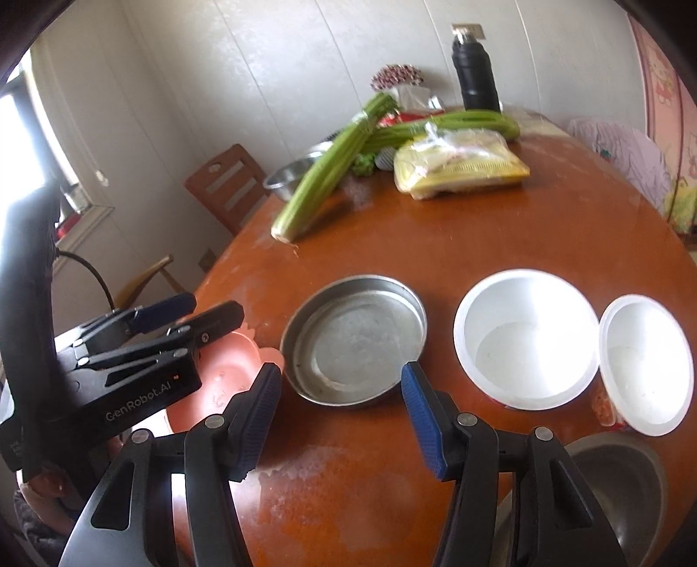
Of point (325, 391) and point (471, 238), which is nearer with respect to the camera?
point (325, 391)

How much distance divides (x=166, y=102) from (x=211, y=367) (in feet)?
4.77

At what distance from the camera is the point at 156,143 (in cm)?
87.4

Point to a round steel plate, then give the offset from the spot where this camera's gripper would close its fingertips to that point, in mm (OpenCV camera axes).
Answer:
[355, 340], offset (10, 3, 124)

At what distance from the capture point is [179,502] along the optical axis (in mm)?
173

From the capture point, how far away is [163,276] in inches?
36.43

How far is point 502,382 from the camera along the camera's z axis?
17.0 cm

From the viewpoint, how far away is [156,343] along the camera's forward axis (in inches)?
4.21

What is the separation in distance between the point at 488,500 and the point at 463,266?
25.8 centimetres

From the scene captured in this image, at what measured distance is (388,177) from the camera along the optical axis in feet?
1.58

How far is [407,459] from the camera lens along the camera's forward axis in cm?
16.5

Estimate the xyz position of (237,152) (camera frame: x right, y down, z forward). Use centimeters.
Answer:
(-51.5, -70.6, 109.4)

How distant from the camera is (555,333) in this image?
163 mm

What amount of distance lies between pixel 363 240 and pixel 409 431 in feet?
0.84

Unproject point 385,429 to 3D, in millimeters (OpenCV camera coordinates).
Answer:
(32, 99, 187)

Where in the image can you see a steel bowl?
(610, 489)

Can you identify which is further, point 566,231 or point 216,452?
point 566,231

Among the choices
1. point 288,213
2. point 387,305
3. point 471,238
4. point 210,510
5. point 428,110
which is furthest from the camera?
point 428,110

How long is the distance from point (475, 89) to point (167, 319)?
76.8 centimetres
